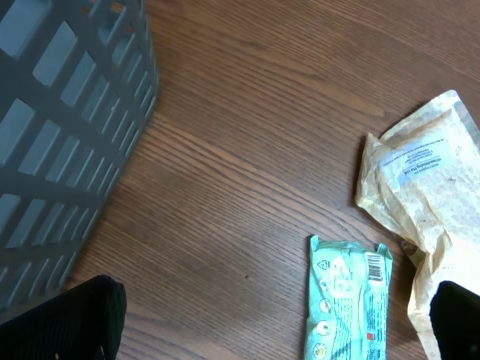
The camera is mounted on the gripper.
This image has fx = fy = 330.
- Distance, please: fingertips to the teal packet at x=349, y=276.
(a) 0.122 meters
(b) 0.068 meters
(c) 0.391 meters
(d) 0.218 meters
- d
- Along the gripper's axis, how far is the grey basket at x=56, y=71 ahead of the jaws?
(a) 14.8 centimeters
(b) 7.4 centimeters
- b
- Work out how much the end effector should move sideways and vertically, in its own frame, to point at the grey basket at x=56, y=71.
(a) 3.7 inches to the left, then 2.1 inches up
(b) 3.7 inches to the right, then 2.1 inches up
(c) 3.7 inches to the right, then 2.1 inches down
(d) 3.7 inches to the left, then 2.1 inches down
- a
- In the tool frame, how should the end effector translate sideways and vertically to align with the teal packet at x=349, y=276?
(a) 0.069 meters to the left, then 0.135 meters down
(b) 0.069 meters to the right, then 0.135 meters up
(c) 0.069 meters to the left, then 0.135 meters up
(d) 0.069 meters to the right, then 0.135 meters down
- d
